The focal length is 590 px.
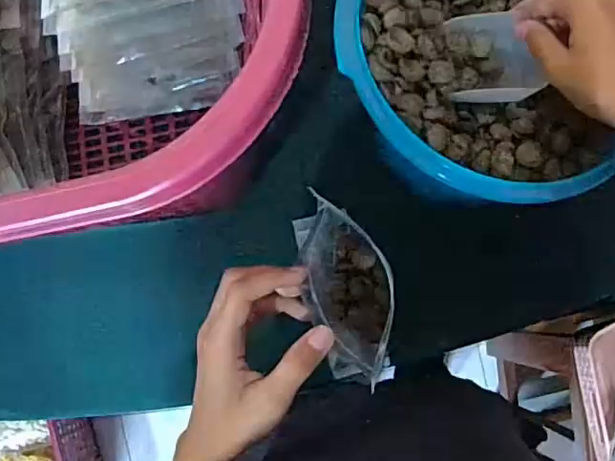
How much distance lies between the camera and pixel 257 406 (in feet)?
1.016

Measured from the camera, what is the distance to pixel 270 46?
18.8cm

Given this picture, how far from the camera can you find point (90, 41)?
1.234ft

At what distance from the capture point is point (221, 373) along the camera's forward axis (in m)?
0.313

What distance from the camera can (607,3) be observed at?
0.894ft

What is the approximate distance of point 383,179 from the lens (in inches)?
22.41

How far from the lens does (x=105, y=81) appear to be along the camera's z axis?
432 mm

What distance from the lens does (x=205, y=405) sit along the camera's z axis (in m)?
0.319
